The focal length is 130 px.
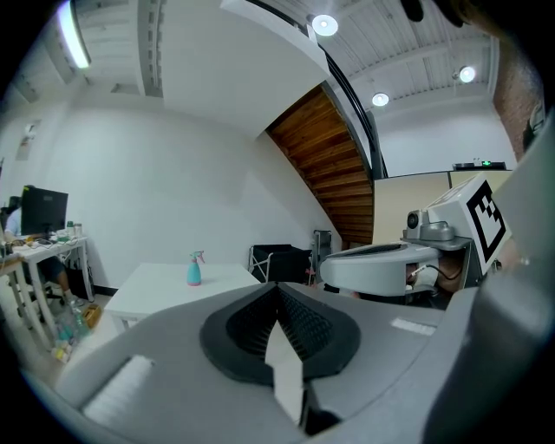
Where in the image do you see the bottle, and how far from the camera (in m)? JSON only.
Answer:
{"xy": [195, 269], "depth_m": 0.625}

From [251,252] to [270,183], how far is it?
3.805 ft

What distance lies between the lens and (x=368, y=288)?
0.280ft

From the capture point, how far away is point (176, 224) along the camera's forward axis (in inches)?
53.04

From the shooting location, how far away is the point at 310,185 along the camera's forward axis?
264.1cm

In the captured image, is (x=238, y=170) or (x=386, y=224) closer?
(x=386, y=224)

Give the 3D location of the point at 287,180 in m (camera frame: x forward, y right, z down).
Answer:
(2.328, 0.177, -0.718)

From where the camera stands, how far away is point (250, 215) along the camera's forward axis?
192.0 cm

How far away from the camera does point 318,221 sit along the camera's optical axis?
2.886m

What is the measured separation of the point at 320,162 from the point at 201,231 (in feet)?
6.953

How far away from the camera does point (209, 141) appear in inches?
59.75

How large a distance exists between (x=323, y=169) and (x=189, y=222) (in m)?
2.253

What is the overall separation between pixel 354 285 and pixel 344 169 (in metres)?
2.238

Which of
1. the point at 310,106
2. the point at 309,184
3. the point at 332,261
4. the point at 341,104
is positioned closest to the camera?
the point at 332,261

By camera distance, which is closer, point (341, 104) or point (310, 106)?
point (341, 104)

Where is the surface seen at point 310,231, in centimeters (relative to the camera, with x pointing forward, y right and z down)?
(271.8, 68.4, 23.9)

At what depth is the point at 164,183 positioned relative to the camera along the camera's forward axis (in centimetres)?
123.8

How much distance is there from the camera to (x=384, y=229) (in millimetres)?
1304
